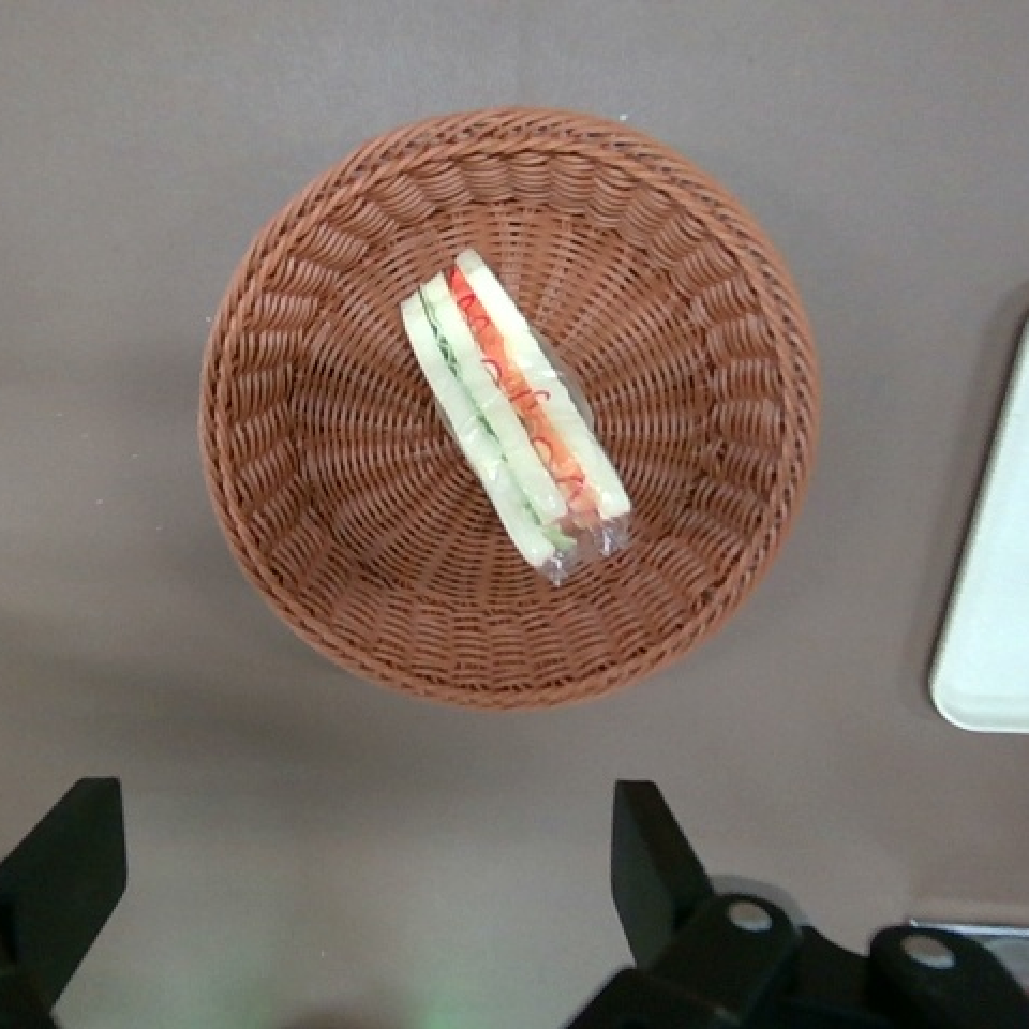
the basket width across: 28.8 centimeters
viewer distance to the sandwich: 35.2 centimeters
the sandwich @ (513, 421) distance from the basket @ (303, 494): 14.9 centimeters
